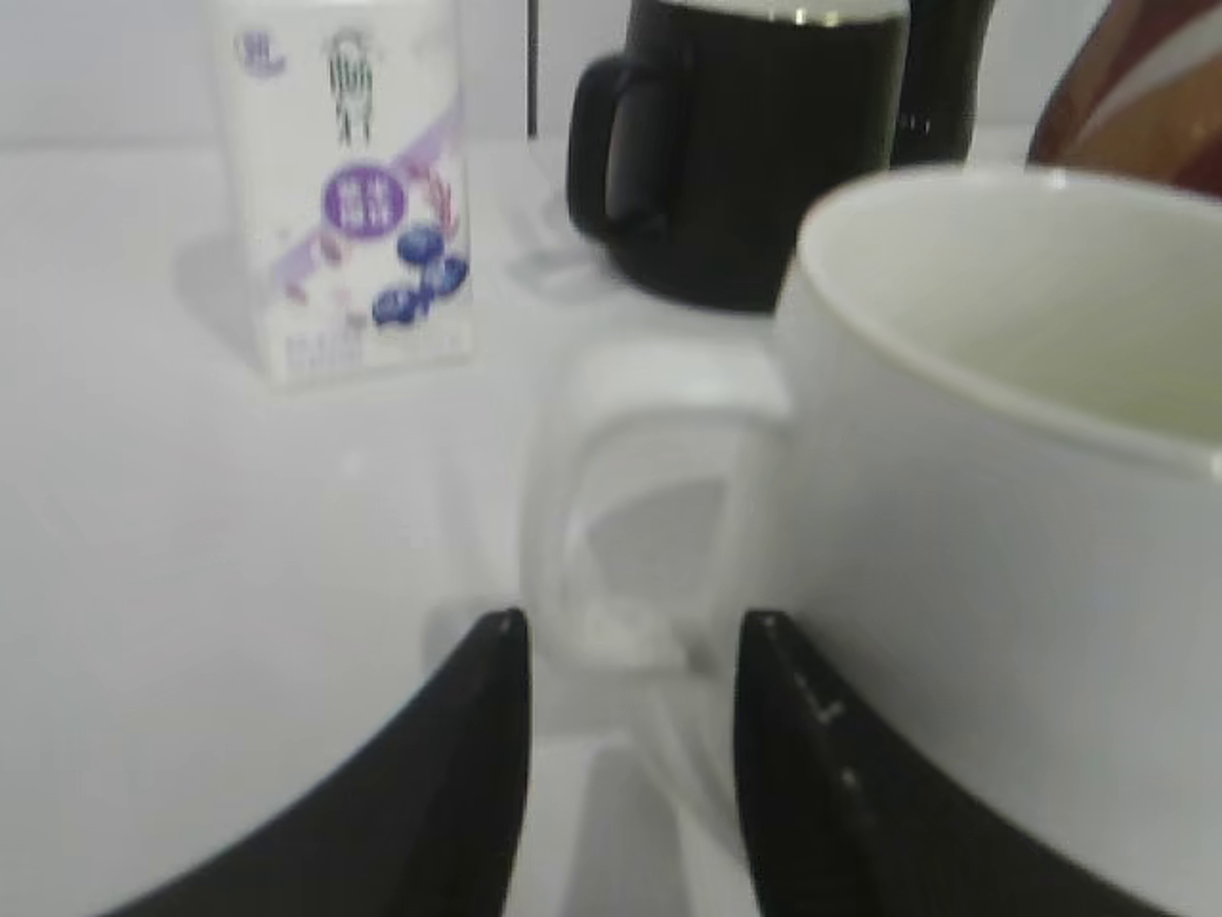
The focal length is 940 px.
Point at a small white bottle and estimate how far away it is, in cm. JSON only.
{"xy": [340, 90], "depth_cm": 20.2}
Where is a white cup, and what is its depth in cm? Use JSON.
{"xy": [978, 501], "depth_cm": 9.2}
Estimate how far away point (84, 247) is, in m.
0.29
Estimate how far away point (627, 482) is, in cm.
21.3
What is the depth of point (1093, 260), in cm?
14.2
